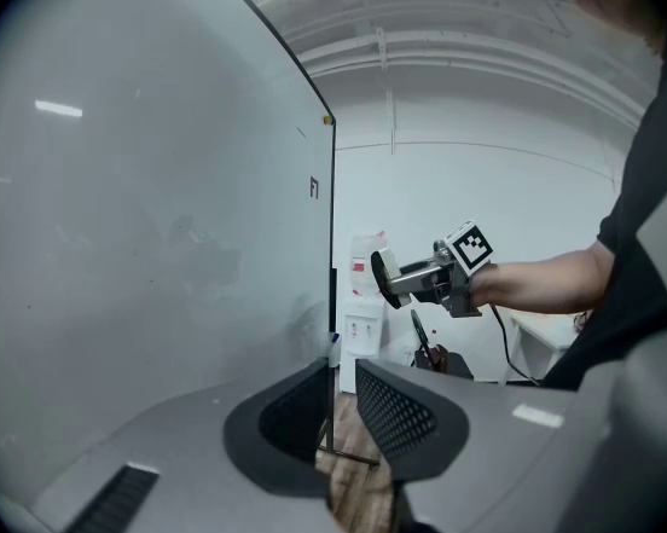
pixel 361,254 ↔ pixel 450,203 distance (cm):
84.5
depth at pixel 450,203 (cm):
128.9
distance pixel 266,278 to pixel 209,277 (cm):
12.3
pixel 312,339 distance from viewpoint (cm):
53.9
pixel 361,254 camera distance (cm):
133.2
